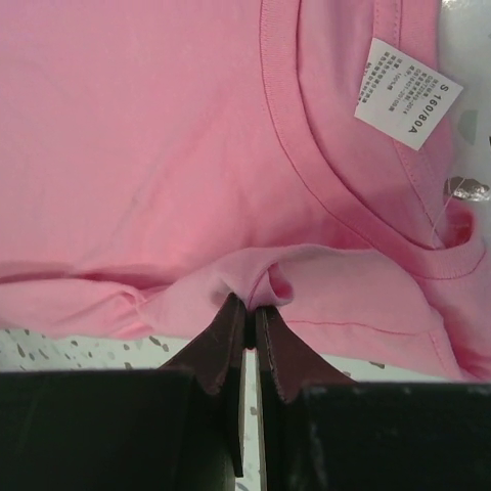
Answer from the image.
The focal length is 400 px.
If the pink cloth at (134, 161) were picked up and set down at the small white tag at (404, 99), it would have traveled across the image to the right.
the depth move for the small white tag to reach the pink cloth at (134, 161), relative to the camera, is farther
